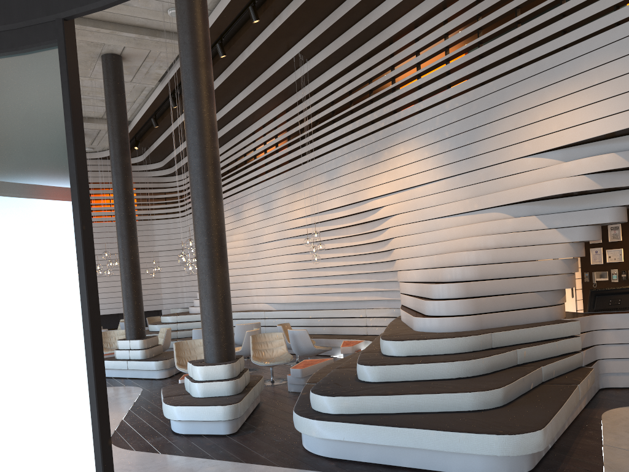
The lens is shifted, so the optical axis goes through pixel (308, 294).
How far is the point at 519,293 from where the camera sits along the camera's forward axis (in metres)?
6.37

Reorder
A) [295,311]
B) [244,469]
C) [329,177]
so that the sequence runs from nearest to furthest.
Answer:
[244,469], [329,177], [295,311]

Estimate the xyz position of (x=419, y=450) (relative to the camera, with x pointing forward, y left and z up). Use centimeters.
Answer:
(437, -90, -126)

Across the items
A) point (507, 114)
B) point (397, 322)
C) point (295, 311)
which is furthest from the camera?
point (295, 311)

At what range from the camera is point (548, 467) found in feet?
14.0

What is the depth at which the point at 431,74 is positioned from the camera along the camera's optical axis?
7746 millimetres

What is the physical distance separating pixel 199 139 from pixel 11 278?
15.9 ft

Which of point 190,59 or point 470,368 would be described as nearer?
point 470,368

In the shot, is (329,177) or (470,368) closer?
(470,368)

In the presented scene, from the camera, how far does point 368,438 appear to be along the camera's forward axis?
4.51 meters

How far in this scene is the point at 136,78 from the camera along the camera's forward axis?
11.2 meters

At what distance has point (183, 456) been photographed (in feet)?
17.1

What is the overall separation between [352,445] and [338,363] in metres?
3.03

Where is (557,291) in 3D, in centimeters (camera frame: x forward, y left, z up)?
(640, -295, 4)

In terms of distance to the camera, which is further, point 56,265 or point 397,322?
point 397,322

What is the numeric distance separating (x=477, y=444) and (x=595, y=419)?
6.88ft

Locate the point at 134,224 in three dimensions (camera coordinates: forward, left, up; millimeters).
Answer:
(10197, 3265, 1329)

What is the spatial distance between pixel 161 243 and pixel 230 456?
14.2 meters

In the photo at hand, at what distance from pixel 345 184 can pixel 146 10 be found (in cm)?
433

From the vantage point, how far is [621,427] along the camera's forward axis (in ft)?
16.6

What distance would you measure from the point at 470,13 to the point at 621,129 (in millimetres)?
2769

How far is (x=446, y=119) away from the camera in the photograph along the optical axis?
7572 mm

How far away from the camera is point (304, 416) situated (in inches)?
194
